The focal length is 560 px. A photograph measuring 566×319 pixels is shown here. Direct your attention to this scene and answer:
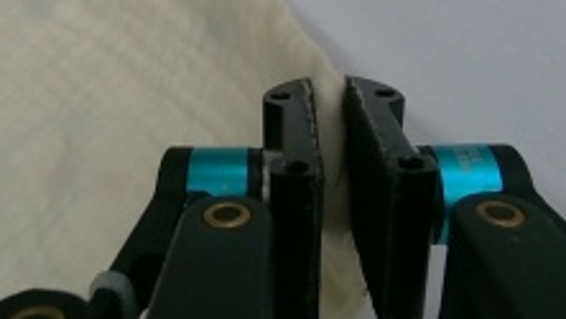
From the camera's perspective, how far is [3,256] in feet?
0.479

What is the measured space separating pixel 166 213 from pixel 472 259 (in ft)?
0.135

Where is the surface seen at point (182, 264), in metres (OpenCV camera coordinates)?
(-0.011, 0.011, 0.061)

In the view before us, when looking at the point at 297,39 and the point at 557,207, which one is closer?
the point at 557,207

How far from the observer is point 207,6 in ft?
0.526

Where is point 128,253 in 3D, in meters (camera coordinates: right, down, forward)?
(-0.020, 0.012, 0.073)

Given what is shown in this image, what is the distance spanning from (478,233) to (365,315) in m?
0.047

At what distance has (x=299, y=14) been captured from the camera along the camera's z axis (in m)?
0.153

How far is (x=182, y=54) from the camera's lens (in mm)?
157

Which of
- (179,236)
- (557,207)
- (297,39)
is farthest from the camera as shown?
(297,39)

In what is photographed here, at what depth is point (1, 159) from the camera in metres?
0.157

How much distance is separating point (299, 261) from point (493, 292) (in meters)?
0.027

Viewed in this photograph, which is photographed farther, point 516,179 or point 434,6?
point 434,6

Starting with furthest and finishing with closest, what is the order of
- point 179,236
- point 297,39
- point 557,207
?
point 297,39 → point 557,207 → point 179,236

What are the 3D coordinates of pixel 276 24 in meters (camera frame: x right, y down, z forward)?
(-0.002, -0.037, 0.149)

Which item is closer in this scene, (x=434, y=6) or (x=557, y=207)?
(x=557, y=207)

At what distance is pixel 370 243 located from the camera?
0.289 ft

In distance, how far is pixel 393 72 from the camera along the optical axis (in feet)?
0.463

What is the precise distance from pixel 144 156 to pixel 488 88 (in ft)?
0.293

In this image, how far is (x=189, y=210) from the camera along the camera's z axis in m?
0.071

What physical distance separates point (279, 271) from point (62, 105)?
0.353 feet

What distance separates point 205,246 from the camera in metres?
0.064
